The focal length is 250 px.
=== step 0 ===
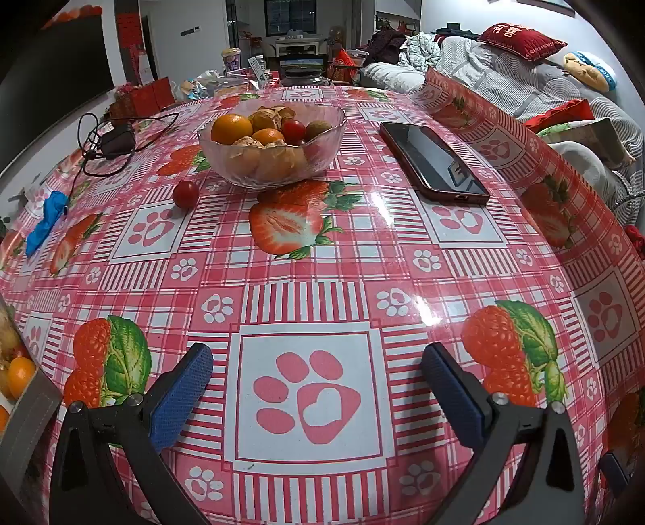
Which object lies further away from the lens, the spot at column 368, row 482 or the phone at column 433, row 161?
The phone at column 433, row 161
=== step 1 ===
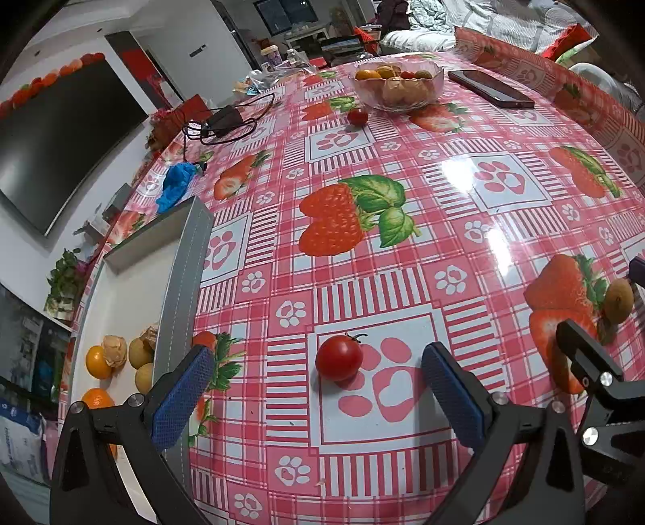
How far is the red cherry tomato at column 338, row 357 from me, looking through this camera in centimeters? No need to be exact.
11 cm
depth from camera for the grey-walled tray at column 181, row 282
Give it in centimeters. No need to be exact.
17 cm
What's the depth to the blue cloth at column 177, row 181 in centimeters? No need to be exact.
33 cm
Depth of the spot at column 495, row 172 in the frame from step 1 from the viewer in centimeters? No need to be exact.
15 cm
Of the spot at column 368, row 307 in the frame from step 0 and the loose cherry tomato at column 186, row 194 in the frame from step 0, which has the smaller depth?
The spot at column 368, row 307 in the frame from step 0
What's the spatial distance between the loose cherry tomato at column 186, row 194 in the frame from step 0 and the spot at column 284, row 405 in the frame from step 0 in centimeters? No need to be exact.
17 cm
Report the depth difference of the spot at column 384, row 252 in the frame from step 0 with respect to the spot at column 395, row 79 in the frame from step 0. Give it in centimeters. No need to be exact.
-112 cm
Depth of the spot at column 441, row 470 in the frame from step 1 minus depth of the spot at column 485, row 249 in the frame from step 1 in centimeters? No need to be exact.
-5 cm
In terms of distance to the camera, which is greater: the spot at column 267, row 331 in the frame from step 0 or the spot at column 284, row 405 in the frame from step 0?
The spot at column 267, row 331 in the frame from step 0
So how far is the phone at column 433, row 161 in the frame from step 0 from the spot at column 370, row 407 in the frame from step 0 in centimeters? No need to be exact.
22 cm
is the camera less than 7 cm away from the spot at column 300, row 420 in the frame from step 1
No
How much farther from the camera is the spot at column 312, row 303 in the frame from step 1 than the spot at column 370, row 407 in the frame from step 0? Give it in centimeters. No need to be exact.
5 cm
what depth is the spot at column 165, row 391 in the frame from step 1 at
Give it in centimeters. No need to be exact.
7 cm
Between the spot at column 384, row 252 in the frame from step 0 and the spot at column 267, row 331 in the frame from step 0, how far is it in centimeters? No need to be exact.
8 cm
